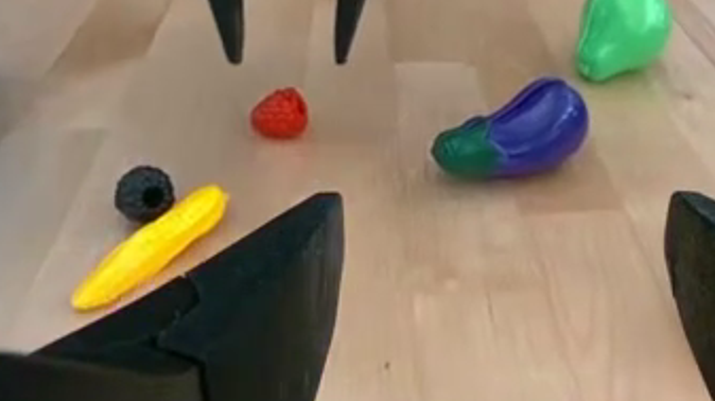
[request] Suppose the robot is aiming for the red strawberry at (283, 111) but is positioned above the purple eggplant by mistake. To fix this, should it move right or left?
[reply] left
[request] Keeping the purple eggplant visible while masking the red strawberry at (283, 111), from which side of the image should a card slide in: left or right?
[reply] left
